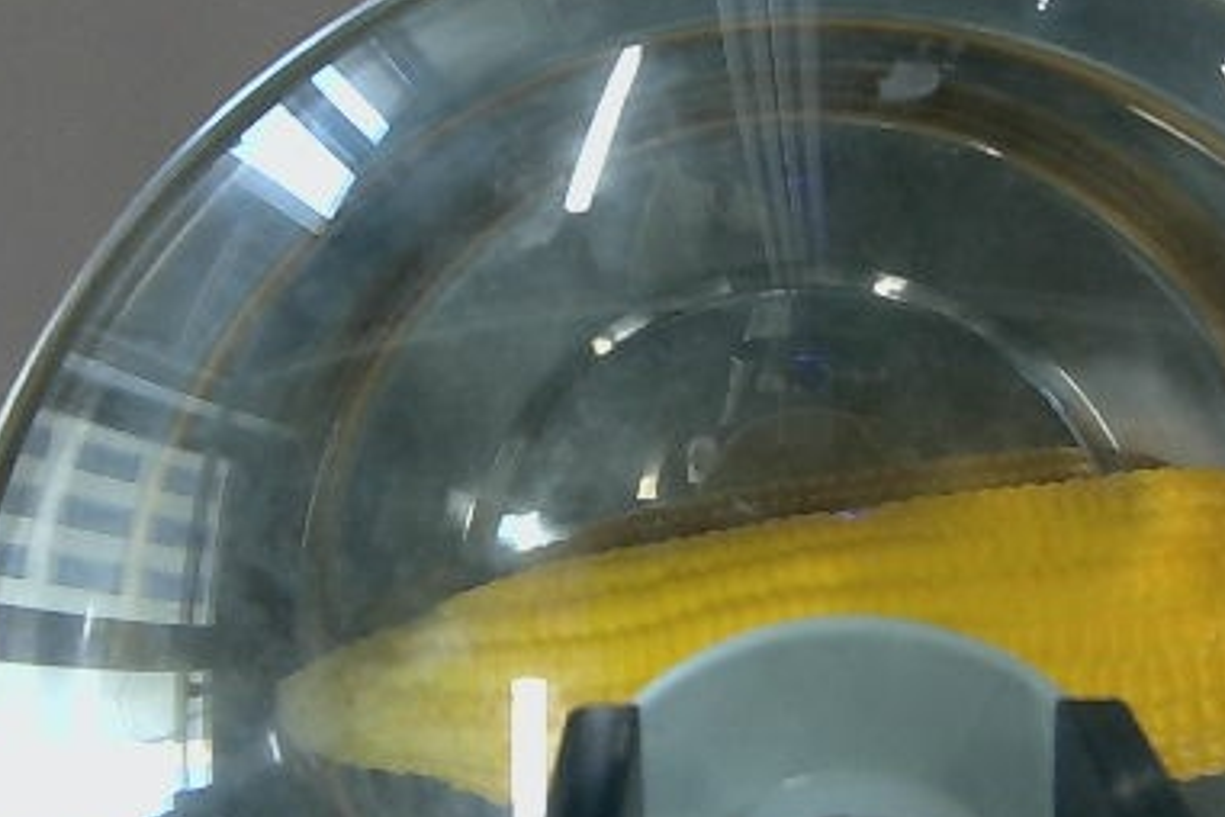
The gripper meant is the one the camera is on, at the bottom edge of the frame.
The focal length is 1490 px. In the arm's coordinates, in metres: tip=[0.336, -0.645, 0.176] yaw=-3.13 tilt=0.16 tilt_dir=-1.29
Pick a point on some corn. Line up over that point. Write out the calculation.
Corn: at (1181, 593)
Where the gripper would land: (846, 786)
Gap right in the image ≈ 0.055 m
Gap up in the image ≈ 0.006 m
Image right, in the arm's axes = (cos(yaw), sin(yaw)) = (cos(-3.13), sin(-3.13)) = (-1.000, -0.012)
Image up, in the arm's axes = (-sin(yaw), cos(yaw)) = (0.012, -1.000)
Move = gap right × image right + gap up × image up = 0.055 × (-1.000, -0.012) + 0.006 × (0.012, -1.000) = (-0.055, -0.007) m
New position = tip + move = (0.336, -0.645) + (-0.055, -0.007) = (0.281, -0.652) m
Distance to move = √((-0.055)² + (-0.007)²) = 0.055 m
Lined up before the move (within 0.02 m)? 0.055 ≥ 0.02, so no
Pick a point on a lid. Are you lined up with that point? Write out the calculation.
Lid: at (815, 188)
Where the gripper would land: (846, 786)
Gap right in the image ≈ -0.001 m
Gap up in the image ≈ 0.075 m
Image right, in the arm's axes = (cos(yaw), sin(yaw)) = (cos(-3.13), sin(-3.13)) = (-1.000, -0.012)
Image up, in the arm's axes = (-sin(yaw), cos(yaw)) = (0.012, -1.000)
Move = gap right × image right + gap up × image up = -0.001 × (-1.000, -0.012) + 0.075 × (0.012, -1.000) = (0.002, -0.075) m
New position = tip + move = (0.336, -0.645) + (0.002, -0.075) = (0.338, -0.720) m
Distance to move = √(0.002² + (-0.075)²) = 0.075 m
Lined up (within 0.02 m)? 0.075 ≥ 0.02, so no
